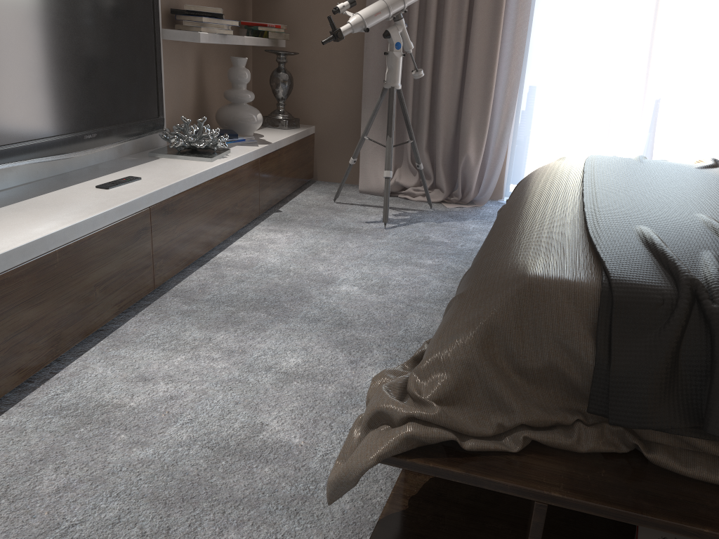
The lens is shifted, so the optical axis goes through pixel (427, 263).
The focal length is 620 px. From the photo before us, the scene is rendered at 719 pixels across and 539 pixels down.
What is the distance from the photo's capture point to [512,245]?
1.42m

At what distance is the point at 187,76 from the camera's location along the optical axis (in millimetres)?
3332

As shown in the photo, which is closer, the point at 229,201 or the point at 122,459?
the point at 122,459

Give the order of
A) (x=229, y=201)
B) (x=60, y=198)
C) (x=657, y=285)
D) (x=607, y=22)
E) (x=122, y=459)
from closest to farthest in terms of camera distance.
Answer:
(x=657, y=285), (x=122, y=459), (x=60, y=198), (x=229, y=201), (x=607, y=22)

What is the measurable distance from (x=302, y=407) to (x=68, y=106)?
1.35 metres

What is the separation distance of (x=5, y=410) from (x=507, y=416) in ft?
4.18

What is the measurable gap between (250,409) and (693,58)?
3.60 m

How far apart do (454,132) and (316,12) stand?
1.22 meters

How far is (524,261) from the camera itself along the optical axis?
4.22 ft

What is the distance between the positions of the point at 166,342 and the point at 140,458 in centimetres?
59

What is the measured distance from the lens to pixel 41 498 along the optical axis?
128cm

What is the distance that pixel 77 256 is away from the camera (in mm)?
1817

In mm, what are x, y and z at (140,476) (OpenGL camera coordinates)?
(-638, -474, -1370)

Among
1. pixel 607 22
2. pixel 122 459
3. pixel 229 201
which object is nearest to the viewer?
pixel 122 459

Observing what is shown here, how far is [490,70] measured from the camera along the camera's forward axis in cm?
391

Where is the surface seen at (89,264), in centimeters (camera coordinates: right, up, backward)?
(-103, 0, -188)

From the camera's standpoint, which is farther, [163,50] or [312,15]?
[312,15]

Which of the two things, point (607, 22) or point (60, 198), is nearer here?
point (60, 198)

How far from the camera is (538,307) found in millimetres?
1154

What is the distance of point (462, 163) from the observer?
4.02 metres

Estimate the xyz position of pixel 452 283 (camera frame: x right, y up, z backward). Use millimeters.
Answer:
(110, -87, -2713)

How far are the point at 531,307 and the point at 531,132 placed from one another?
318 cm

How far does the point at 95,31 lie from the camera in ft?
7.24
